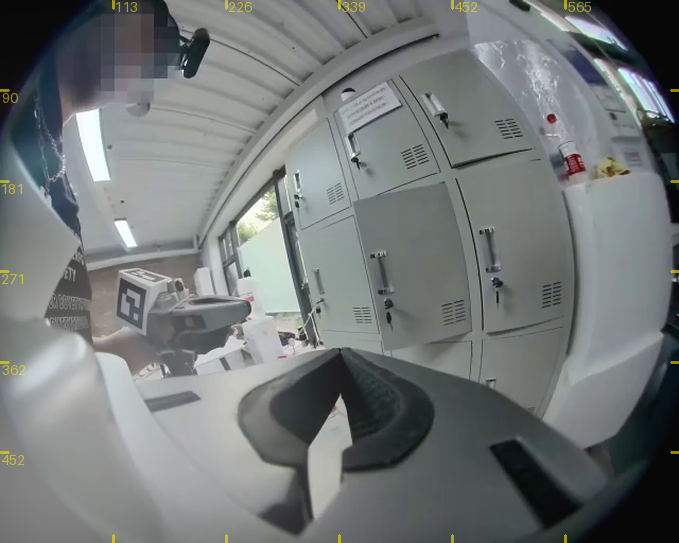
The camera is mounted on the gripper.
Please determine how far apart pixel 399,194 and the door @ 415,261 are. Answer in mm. approx. 178 mm
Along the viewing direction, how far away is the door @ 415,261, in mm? approx. 383 mm
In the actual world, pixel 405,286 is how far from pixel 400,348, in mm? approx. 172 mm
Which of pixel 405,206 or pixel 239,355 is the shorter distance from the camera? pixel 405,206
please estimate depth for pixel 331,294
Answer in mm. approx. 629 mm
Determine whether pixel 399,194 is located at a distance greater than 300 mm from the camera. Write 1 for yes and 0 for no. 1
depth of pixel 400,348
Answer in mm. approx. 399 mm
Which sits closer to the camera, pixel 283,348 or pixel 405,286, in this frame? pixel 405,286
